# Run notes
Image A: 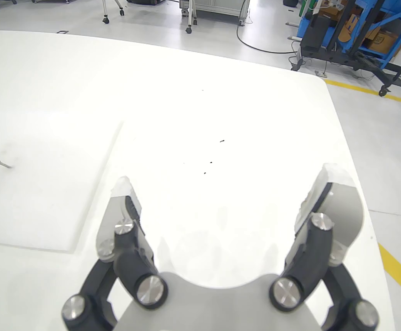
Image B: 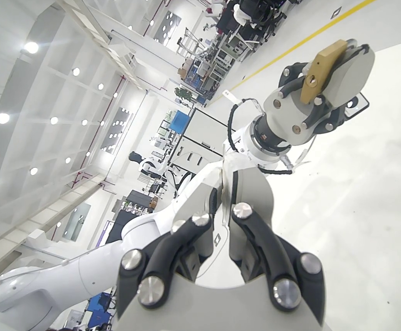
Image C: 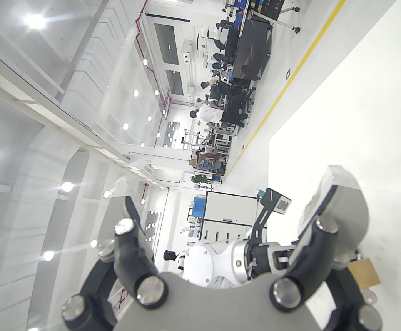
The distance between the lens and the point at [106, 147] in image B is 639.7 centimetres.
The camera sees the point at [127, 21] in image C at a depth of 405.6 centimetres.
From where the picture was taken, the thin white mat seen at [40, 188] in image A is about 22.1 centimetres away.
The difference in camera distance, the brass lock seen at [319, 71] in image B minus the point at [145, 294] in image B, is 8.2 centimetres.
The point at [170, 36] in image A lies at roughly 215.4 centimetres from the camera.
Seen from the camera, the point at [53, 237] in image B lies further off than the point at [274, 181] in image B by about 503.7 centimetres.
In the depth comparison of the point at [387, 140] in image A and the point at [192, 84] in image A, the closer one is the point at [192, 84] in image A.
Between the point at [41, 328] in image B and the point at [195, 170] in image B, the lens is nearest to the point at [41, 328] in image B.
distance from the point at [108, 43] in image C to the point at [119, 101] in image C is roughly 139.3 centimetres
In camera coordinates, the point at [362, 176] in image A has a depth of 103.5 centimetres.
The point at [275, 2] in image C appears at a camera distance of 213.6 centimetres.
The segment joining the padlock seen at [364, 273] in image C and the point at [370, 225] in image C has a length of 9.4 centimetres.
